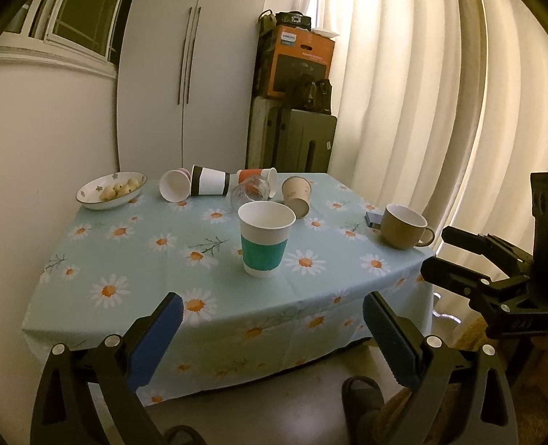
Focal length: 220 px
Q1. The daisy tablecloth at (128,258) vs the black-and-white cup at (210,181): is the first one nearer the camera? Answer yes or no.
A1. Yes

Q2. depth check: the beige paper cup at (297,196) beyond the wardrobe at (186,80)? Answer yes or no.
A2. No

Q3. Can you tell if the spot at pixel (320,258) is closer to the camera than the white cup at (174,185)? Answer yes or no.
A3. Yes

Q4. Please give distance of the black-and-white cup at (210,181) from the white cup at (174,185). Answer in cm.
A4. ~8.5 cm

